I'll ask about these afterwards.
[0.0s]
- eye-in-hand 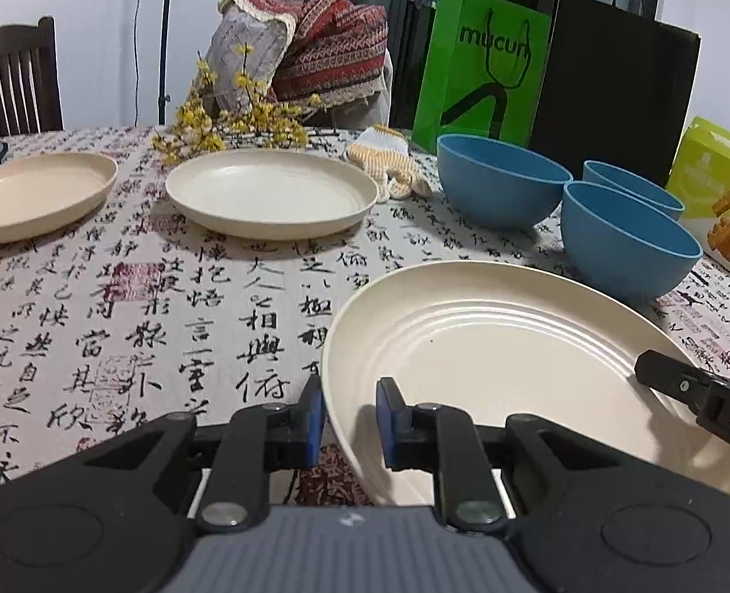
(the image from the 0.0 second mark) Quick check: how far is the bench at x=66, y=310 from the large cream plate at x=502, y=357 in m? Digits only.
0.265
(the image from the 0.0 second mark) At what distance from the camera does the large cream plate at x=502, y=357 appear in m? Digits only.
0.222
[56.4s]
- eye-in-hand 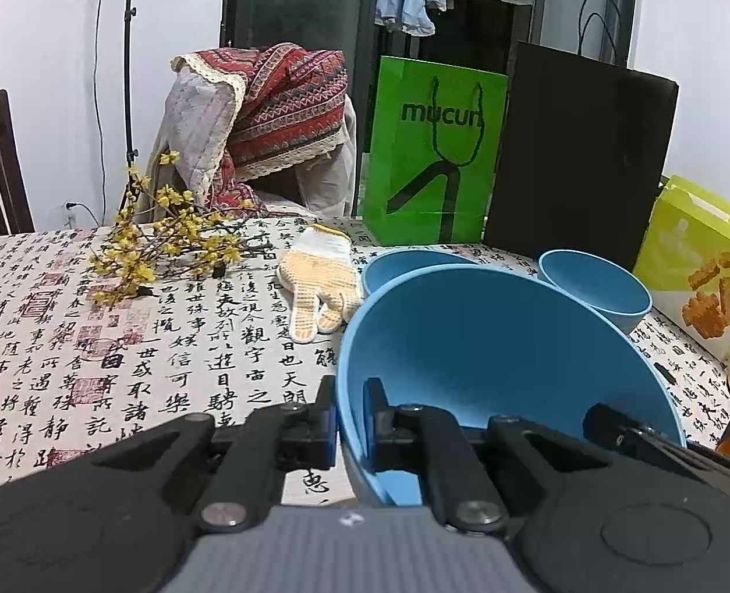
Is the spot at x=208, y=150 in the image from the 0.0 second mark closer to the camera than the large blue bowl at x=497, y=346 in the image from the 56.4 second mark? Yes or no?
no
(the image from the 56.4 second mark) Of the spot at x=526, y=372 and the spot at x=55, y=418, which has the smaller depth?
spot at x=526, y=372
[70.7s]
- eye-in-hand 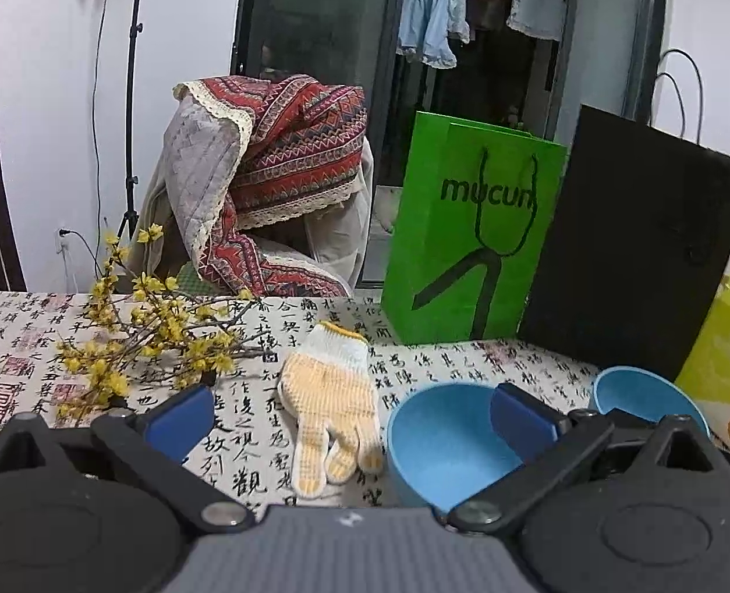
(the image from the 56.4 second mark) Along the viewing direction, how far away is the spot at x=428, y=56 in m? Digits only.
3.001
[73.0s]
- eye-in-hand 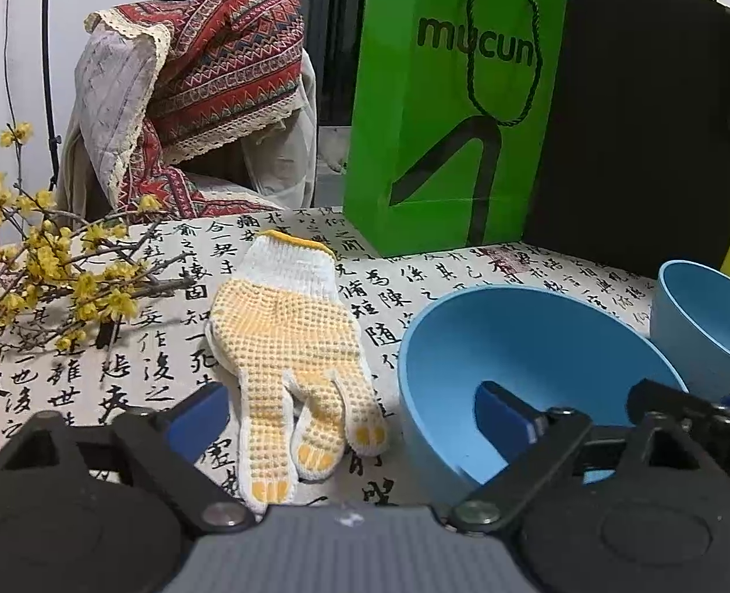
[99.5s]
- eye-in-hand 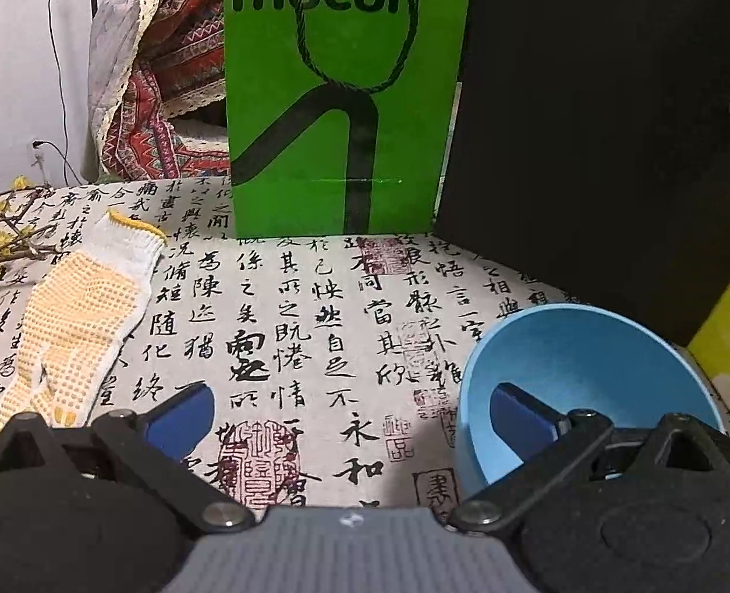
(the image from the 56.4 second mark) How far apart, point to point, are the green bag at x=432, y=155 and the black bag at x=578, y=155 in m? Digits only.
0.221
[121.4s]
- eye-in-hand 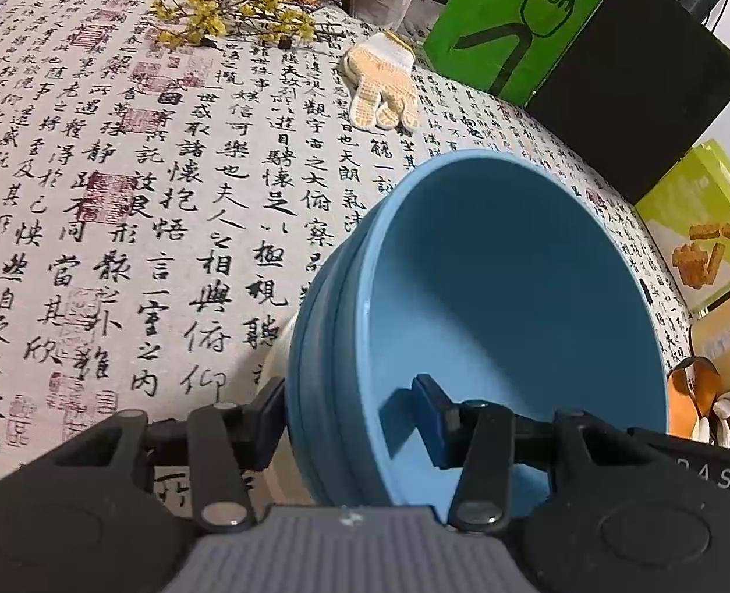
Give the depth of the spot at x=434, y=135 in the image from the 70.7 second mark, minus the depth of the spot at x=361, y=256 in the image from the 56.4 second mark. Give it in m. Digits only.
-0.158
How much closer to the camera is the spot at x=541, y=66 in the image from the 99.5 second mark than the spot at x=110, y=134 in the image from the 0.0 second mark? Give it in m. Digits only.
0.313
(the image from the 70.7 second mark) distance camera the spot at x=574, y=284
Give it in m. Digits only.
0.524
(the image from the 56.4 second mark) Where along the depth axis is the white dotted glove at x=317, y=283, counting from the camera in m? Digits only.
0.498
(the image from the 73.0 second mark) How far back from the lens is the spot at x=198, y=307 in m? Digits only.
0.304
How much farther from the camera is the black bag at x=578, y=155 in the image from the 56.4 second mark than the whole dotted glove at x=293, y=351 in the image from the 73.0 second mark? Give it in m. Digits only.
0.314
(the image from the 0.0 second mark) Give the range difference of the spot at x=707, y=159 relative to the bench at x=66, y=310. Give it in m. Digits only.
0.274
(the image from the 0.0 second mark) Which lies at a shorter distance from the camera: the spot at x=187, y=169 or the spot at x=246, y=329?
spot at x=246, y=329
